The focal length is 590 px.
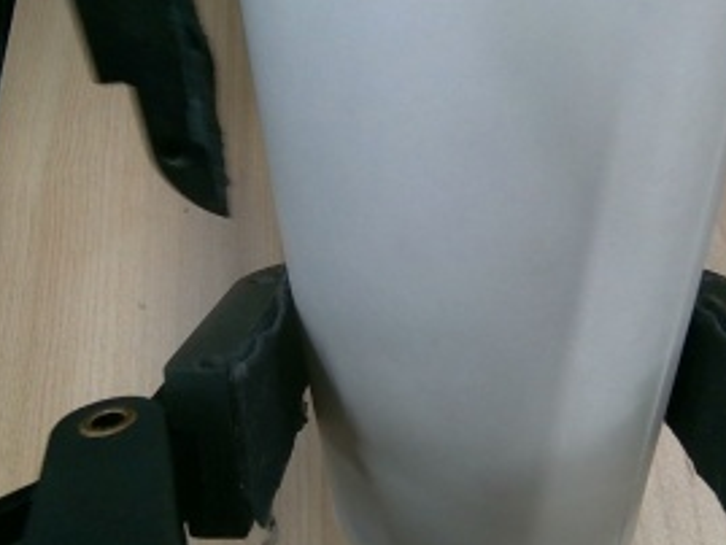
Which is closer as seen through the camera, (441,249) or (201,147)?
(441,249)

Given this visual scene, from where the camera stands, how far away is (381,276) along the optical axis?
0.213 feet

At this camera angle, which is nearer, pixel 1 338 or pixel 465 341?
pixel 465 341

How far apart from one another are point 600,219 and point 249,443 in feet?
0.16

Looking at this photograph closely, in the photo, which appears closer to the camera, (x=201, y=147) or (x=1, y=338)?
(x=201, y=147)

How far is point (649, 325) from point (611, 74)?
0.03 meters

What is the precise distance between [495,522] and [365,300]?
3.7 cm

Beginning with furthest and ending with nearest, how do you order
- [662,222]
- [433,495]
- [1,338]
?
[1,338], [433,495], [662,222]

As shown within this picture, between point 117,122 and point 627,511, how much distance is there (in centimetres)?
20.6

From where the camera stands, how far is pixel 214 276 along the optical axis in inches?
7.31

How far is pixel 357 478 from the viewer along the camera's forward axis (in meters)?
0.09

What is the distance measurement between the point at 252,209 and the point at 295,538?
9.9 centimetres

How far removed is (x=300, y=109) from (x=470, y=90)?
0.02 meters

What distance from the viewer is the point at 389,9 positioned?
0.05 meters

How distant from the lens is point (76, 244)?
202 millimetres

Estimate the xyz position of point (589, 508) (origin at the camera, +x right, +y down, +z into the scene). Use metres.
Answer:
(0.032, 0.033, 0.079)

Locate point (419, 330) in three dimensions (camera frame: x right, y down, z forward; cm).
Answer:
(0.7, 0.7, 6.6)

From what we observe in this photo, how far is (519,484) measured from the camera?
0.07m

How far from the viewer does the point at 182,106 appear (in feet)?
0.28

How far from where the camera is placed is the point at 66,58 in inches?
9.40

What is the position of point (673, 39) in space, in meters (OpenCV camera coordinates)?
(0.027, -0.020, 0.048)

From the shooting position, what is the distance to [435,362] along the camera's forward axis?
0.07 meters

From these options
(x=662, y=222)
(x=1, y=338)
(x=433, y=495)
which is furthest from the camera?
(x=1, y=338)
